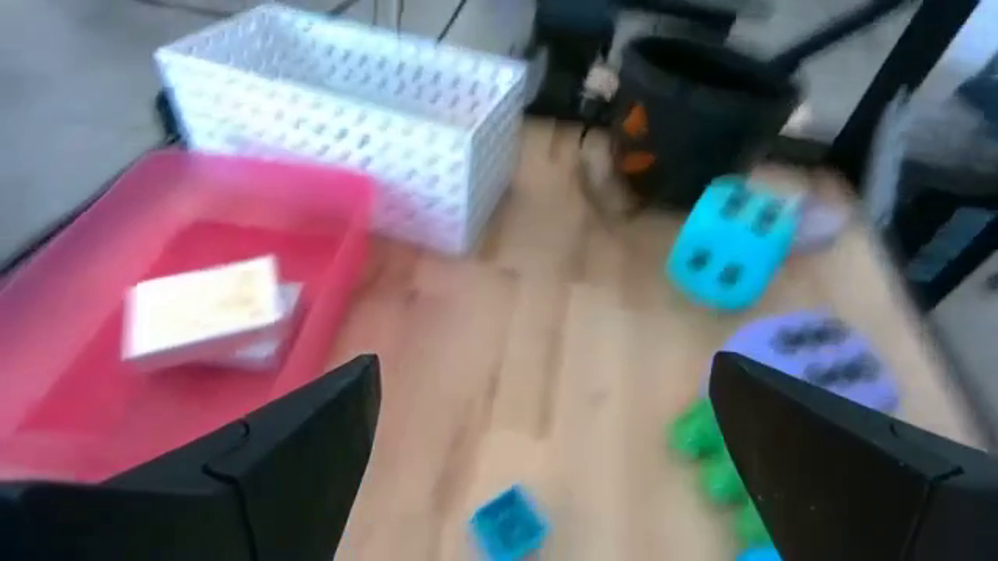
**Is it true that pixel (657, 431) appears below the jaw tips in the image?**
Yes.

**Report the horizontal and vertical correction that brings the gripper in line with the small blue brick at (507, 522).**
Move the gripper 8 millimeters left and 166 millimeters down.

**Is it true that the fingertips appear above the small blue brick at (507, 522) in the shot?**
Yes.

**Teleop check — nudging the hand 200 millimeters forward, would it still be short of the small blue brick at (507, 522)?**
No.

